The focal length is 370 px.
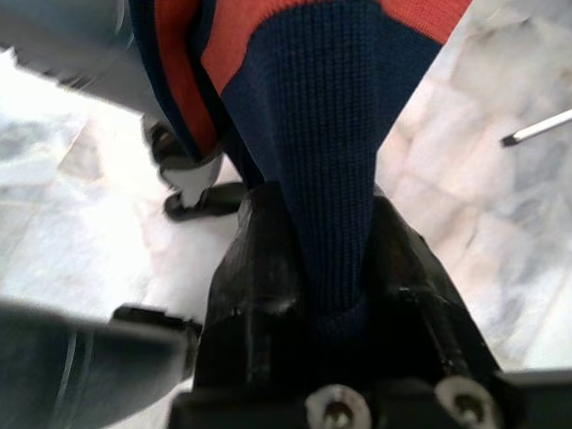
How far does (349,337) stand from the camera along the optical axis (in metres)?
0.062

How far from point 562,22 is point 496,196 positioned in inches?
21.82

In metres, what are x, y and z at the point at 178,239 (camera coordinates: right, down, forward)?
(-0.224, 0.052, 0.769)

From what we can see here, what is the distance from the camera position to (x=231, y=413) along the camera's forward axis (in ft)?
0.183

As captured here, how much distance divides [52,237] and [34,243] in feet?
0.121

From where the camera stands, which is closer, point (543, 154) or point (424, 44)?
point (424, 44)

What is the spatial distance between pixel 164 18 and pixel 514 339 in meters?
0.924

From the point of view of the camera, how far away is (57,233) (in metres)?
0.764

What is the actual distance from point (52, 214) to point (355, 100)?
2.870 feet

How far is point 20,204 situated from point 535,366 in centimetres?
114.3

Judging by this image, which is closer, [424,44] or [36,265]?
[424,44]

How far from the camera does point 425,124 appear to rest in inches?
34.93

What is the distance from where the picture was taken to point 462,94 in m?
0.913

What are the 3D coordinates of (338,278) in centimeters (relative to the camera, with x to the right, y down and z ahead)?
(0.9, 1.1, 6.1)

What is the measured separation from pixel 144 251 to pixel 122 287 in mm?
83

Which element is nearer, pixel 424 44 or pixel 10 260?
pixel 424 44

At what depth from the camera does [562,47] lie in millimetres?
963

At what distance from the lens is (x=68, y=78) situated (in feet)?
0.868

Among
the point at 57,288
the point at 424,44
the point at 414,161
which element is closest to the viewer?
the point at 424,44

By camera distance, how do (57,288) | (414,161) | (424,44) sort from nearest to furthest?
1. (424,44)
2. (57,288)
3. (414,161)

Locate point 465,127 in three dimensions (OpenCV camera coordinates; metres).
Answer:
(0.442, -0.214, 0.893)

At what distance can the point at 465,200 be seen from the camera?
85.1 centimetres

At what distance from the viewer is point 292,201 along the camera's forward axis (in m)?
0.061
